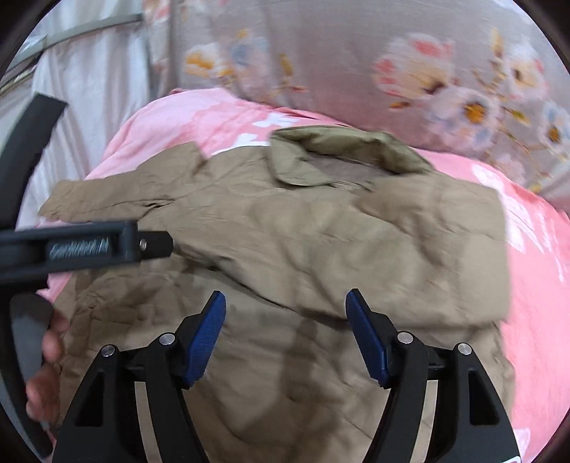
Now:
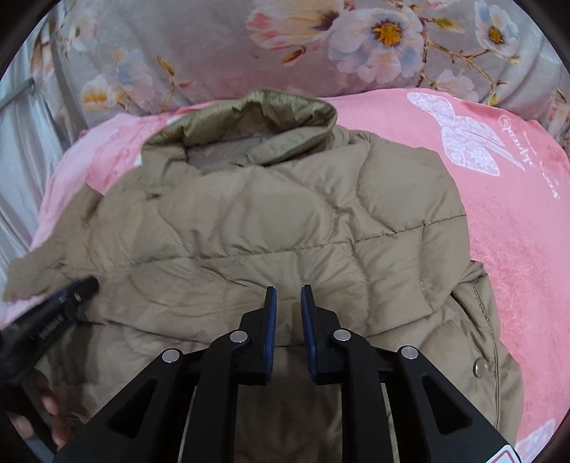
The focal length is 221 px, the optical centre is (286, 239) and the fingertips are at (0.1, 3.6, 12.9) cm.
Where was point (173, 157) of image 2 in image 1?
[303, 157]
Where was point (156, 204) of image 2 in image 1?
[304, 197]
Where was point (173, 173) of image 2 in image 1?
[306, 172]
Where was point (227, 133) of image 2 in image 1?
[344, 153]
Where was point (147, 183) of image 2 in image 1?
[278, 170]
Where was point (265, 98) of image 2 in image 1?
[390, 143]
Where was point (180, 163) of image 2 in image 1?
[310, 165]
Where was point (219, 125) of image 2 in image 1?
[346, 146]
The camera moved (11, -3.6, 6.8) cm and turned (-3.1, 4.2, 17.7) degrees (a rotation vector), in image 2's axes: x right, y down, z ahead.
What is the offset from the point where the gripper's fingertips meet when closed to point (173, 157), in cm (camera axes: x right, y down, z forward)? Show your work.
Same point in image 1: (303, 157)
Lens distortion: too large to triangulate
Depth ≈ 26.0 cm
Right of the camera ≈ -15.5 cm
Down from the camera ≈ -11.2 cm
From the fingertips = (right, down, depth) − fingertips = (-15.5, -11.2, 26.0) − (0.1, 3.6, 12.9) = (-15.6, -14.8, 13.1) cm
Between the fingers? no
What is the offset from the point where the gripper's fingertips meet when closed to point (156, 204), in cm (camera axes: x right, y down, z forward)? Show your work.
Same point in image 1: (304, 197)
Lens distortion: too large to triangulate
Depth ≈ 18.9 cm
Right of the camera ≈ -12.8 cm
Down from the camera ≈ -3.4 cm
From the fingertips = (right, down, depth) − fingertips = (-12.8, -3.4, 18.9) − (0.1, 3.6, 12.9) = (-12.9, -7.0, 6.0) cm
Between the fingers? no
